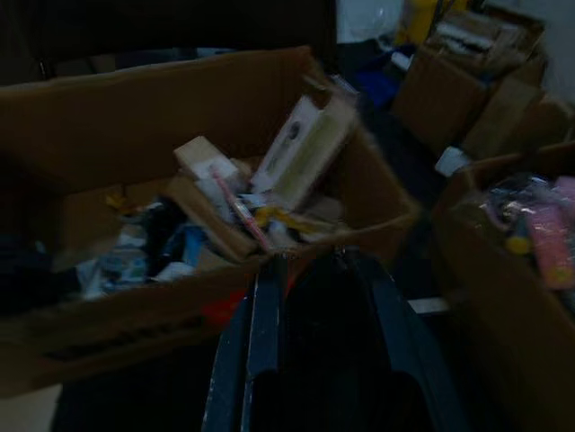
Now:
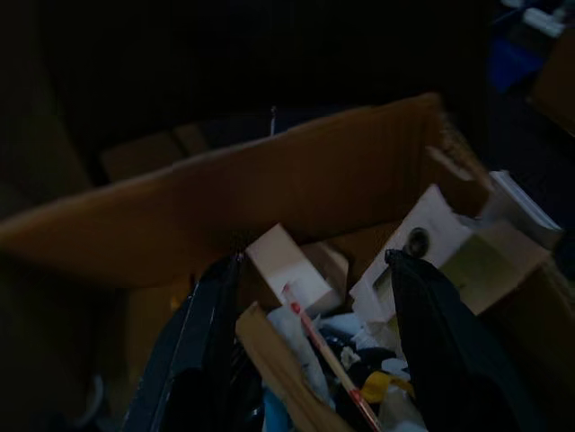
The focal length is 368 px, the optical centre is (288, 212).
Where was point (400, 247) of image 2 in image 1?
[283, 138]
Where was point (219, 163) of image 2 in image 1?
[166, 73]
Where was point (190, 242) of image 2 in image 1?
[132, 142]
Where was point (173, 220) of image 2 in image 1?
[123, 118]
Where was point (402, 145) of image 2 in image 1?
[290, 82]
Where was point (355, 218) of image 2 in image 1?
[257, 141]
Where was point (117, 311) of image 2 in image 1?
[55, 206]
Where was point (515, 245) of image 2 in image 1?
[340, 112]
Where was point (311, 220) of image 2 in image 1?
[226, 137]
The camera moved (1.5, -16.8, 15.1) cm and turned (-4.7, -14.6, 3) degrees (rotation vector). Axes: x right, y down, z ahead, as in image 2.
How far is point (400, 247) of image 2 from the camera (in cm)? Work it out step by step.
Match in image 1: (283, 138)
Lens distortion: small
With the camera's turn undone = (283, 138) rotated by (4.7, 14.6, -3) degrees = (374, 101)
Disparity in y = 101 - 247 = -146 px
Pixels from centre = 101 - 212 = -111 px
Depth = (focal length × move down - pixels from centre × move ahead) / disparity = (368 × (-16.8) - (-111) × 15.1) / (-146) = (-6182.4 - (-1676.1)) / (-146) = -4506.3 / (-146) = 30.9 cm
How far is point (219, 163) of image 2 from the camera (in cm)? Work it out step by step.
Match in image 1: (166, 73)
Lens distortion: small
With the camera's turn undone = (166, 73) rotated by (4.7, 14.6, -3) degrees = (254, 50)
Disparity in y = 50 - 163 = -113 px
Pixels from centre = 50 - 212 = -162 px
Depth = (focal length × move down - pixels from centre × move ahead) / disparity = (368 × (-16.8) - (-162) × 15.1) / (-113) = (-6182.4 - (-2446.2)) / (-113) = -3736.2 / (-113) = 33.1 cm
